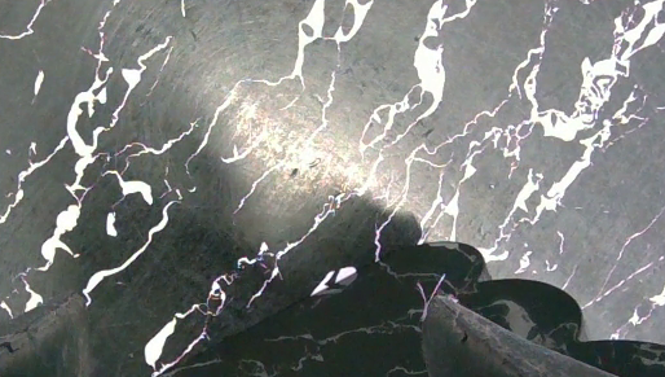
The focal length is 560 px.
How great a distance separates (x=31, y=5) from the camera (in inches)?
8.87

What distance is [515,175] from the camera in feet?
1.01

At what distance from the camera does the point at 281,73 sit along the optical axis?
0.26 metres

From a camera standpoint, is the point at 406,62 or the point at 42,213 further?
the point at 406,62

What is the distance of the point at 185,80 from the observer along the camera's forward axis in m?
0.25

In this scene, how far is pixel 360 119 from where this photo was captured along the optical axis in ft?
0.91

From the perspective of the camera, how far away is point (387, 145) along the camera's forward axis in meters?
0.28

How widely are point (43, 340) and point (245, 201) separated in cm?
16.6

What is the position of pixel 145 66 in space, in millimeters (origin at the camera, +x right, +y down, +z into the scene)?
(-83, -54, 243)

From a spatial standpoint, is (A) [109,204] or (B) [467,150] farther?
(B) [467,150]

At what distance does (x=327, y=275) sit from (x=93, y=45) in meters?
0.15

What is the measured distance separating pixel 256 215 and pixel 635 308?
0.777ft

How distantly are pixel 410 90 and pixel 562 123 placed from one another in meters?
0.09

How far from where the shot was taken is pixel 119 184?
247mm

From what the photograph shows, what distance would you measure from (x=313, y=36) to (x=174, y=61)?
0.07m

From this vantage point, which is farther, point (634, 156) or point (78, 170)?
point (634, 156)

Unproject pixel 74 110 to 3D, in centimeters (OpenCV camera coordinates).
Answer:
(-11.3, -3.4, 23.7)

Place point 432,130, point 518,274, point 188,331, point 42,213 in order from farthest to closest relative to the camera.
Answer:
point 518,274, point 432,130, point 188,331, point 42,213

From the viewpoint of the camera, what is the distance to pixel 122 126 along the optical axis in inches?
9.60

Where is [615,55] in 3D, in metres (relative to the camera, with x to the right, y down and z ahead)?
(0.144, -0.068, 0.314)

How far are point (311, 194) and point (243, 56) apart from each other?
0.07 metres

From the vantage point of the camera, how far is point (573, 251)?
0.33 meters

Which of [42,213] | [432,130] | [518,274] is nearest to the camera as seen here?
[42,213]
